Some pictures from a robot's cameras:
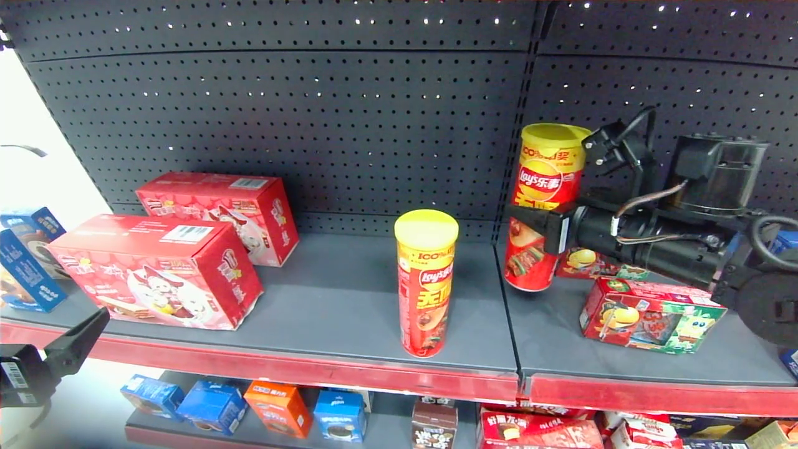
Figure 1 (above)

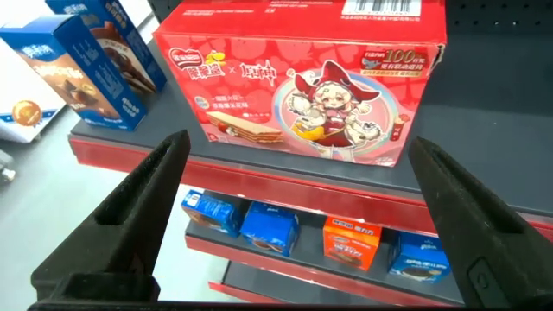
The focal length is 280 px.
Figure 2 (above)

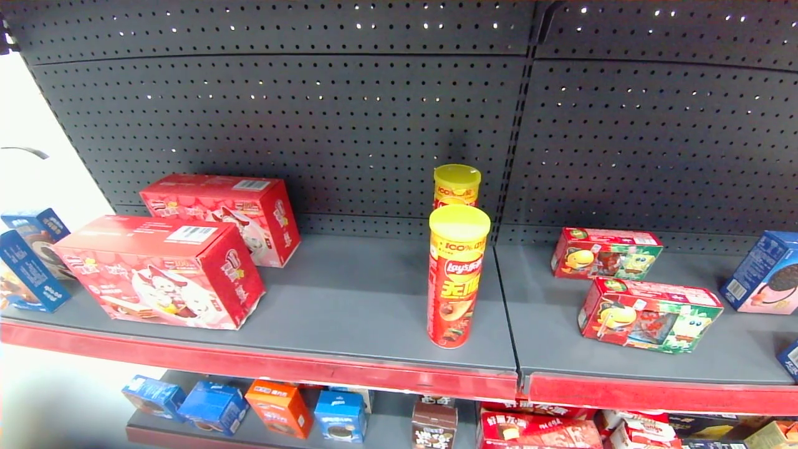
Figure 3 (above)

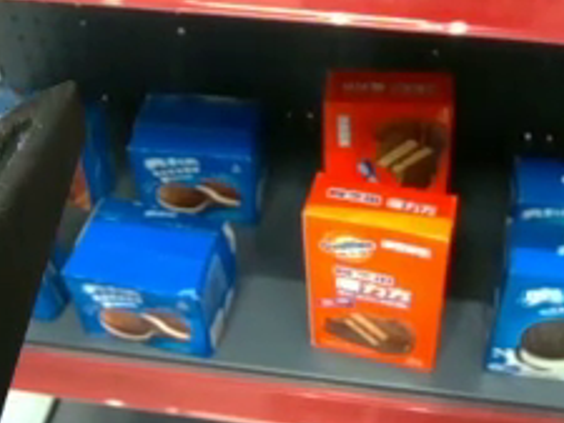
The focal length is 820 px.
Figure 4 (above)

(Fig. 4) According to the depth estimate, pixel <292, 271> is 29 inches from the camera.
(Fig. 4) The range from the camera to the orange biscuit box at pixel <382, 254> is 23 inches.
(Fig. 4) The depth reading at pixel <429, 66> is 31 inches.
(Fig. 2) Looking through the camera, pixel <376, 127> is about 10 inches away.
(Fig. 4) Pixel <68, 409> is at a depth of 44 inches.
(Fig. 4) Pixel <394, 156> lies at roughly 26 inches from the camera.
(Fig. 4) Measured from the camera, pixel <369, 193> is 23 inches away.
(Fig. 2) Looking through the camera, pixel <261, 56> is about 9 inches away.
